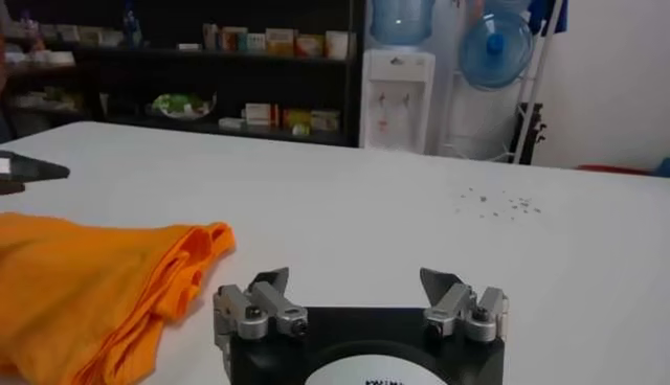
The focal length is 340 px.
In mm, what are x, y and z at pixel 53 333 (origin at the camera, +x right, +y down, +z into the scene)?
(-200, 98, 239)

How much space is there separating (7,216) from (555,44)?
1987 mm

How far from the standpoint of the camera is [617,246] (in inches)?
15.50

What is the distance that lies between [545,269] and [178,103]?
6.277 feet

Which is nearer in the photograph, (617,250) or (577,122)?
(617,250)

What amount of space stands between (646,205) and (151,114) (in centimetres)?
213.9

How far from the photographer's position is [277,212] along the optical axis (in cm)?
44.5

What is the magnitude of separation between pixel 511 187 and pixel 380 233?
25.1 cm

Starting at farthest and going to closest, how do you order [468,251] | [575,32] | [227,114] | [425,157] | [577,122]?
[227,114] → [577,122] → [575,32] → [425,157] → [468,251]

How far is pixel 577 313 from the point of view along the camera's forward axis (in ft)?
0.993

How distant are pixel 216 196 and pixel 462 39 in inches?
50.65

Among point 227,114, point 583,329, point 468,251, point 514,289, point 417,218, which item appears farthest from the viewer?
point 227,114

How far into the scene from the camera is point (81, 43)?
1862 millimetres

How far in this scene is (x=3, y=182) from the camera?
220 mm

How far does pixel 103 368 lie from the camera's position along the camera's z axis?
22.9cm

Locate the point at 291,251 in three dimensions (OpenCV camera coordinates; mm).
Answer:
(-52, 63, 374)

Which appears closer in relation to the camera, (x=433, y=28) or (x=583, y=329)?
(x=583, y=329)

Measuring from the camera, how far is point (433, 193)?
1.647ft

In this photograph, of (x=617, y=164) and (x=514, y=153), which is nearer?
(x=514, y=153)

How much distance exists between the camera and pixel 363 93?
4.882 feet

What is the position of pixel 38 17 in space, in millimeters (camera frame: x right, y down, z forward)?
(-1749, -1027, 1985)

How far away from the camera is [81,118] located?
202.7cm

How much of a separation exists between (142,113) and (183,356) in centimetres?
206.2
